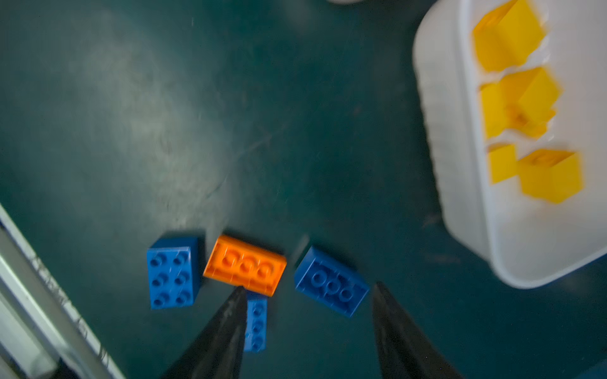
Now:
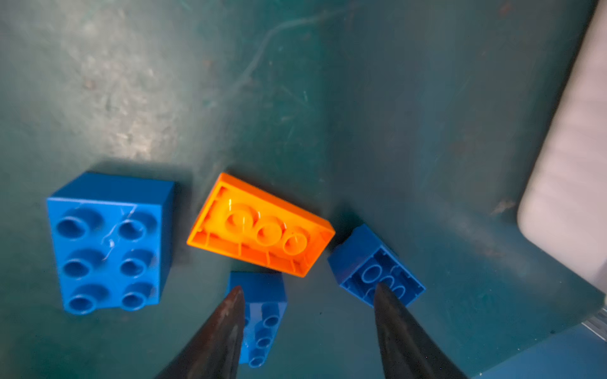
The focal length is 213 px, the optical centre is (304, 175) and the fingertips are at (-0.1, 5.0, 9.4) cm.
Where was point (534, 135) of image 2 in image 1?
[427, 167]
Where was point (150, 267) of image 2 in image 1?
[187, 281]
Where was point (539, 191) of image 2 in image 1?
[444, 204]
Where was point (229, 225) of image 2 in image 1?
[224, 264]
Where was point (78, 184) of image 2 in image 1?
[156, 243]
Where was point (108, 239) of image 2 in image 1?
[169, 267]
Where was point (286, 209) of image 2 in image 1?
[257, 251]
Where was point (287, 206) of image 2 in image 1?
[257, 249]
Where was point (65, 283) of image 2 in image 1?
[152, 291]
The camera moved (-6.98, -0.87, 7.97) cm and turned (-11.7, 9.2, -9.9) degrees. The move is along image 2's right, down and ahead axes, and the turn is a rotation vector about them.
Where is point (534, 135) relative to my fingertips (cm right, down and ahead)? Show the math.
In image 1: (427, 167)
Lens distortion: small
Without the rotation = (427, 167) rotated by (11.7, -9.2, 9.9) degrees = (390, 142)
Disparity in x = 390 - 534 = -144 px
Pixels from centre = 390 - 304 = 86 px
Depth = (focal length * move right - pixels from centre * move ahead) / disparity = (213 * (-6.98) - 86 * 7.97) / (-144) = (-1486.74 - 685.42) / (-144) = -2172.16 / (-144) = 15.1 cm
Right of the camera ≈ 16.4 cm
Down from the camera ≈ -2.6 cm
From the fingertips = (right, down, depth) - fingertips = (16.4, -2.6, 15.1) - (-0.1, 5.0, 9.4) = (16.5, -7.6, 5.7) cm
Would the fingertips close on that exact spot? no
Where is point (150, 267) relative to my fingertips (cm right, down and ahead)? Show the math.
In image 1: (187, 281)
Lens distortion: small, but non-square pixels can throw off triangulation
Depth by eye ≈ 8.7 cm
Right of the camera ≈ -6.3 cm
Down from the camera ≈ 3.5 cm
From the fingertips = (right, down, depth) - fingertips = (-6.3, 3.5, 8.7) - (-0.1, 5.0, 9.4) = (-6.2, -1.5, -0.7) cm
Would the fingertips close on that exact spot? no
